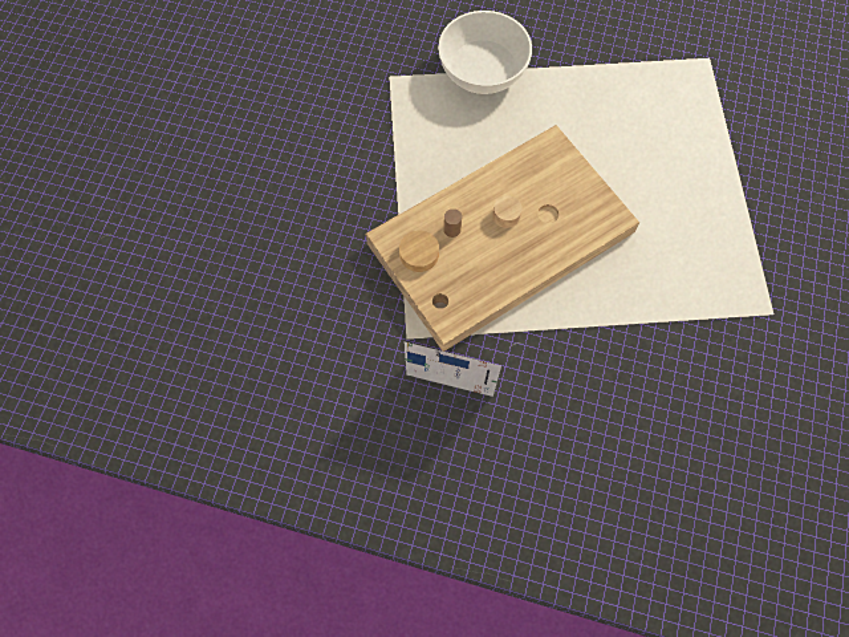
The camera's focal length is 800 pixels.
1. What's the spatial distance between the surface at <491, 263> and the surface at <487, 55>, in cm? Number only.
21
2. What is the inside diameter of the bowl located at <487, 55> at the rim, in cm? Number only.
8
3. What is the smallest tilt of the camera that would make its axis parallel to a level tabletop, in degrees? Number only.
68
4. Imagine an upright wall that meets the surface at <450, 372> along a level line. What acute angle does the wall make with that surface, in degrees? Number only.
0
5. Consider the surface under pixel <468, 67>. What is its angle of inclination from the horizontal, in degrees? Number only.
0
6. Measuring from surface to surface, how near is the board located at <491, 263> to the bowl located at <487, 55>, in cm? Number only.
5
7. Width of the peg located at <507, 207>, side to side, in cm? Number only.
2
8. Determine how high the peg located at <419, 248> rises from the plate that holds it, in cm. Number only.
1
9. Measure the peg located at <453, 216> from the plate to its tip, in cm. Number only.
2
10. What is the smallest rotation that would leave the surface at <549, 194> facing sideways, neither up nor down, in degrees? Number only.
90
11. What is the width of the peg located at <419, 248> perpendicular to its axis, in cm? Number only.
3
